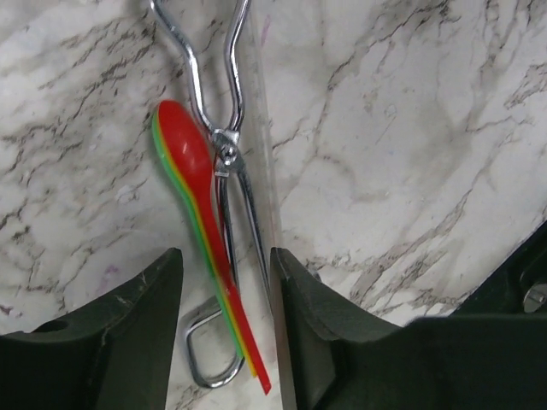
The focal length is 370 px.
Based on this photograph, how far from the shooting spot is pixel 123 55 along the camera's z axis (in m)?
0.123

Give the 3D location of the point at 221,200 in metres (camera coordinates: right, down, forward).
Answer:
(-0.021, -0.002, 0.149)

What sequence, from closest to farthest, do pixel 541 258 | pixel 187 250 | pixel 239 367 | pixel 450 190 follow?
pixel 187 250 → pixel 239 367 → pixel 450 190 → pixel 541 258

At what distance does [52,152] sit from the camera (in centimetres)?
12.2

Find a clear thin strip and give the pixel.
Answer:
(265,196)

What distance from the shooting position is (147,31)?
0.124m

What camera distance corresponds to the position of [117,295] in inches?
3.55

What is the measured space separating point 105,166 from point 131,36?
0.152 ft

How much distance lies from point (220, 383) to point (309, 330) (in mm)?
143

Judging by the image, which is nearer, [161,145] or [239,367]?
[161,145]

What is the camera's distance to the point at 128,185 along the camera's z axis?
0.137 metres

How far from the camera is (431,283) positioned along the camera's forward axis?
24.8 centimetres

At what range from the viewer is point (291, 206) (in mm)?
176

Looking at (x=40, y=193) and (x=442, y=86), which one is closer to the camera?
(x=40, y=193)

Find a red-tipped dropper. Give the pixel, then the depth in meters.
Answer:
[191, 166], 0.134 meters

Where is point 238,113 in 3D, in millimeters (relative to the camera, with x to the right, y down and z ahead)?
(-14, -35, 141)

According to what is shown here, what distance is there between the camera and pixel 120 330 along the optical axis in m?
0.067

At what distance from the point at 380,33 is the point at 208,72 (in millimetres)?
83
